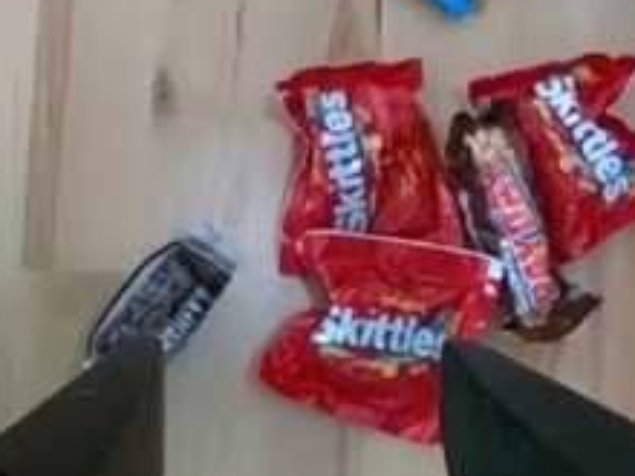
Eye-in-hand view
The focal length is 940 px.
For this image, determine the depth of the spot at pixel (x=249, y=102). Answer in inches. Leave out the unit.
13.9
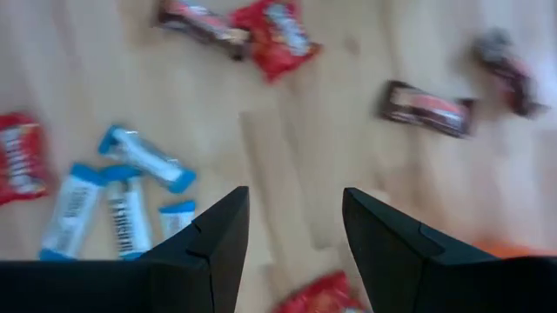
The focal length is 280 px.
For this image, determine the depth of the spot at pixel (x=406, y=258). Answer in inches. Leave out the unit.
2.7
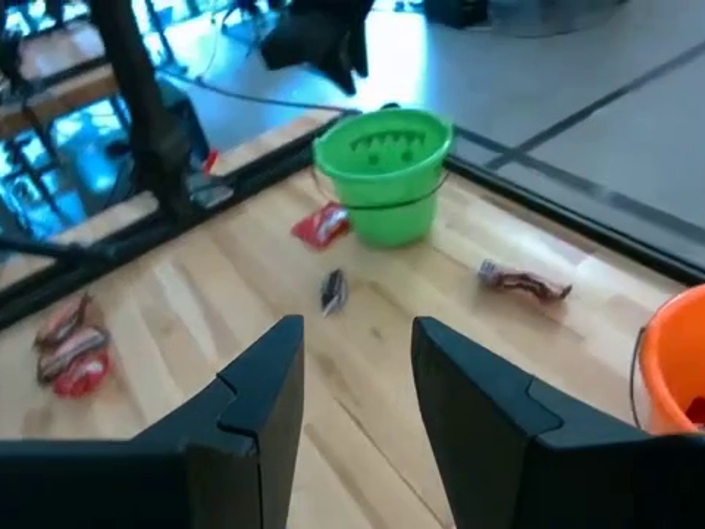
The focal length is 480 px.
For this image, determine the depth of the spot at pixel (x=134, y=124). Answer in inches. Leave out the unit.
25.0
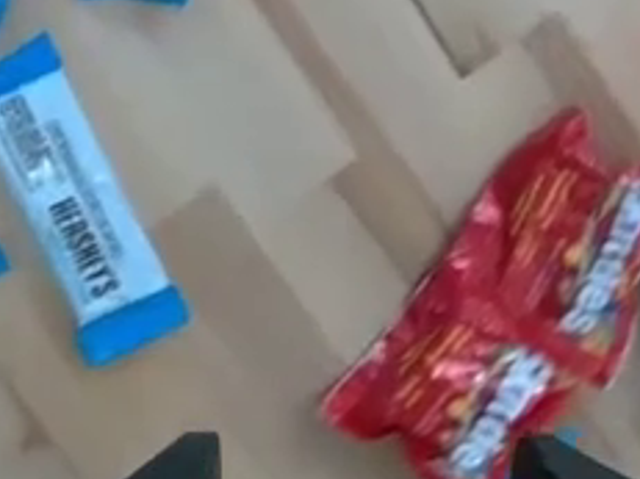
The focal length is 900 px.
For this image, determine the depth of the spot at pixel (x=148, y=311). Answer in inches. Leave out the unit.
10.8
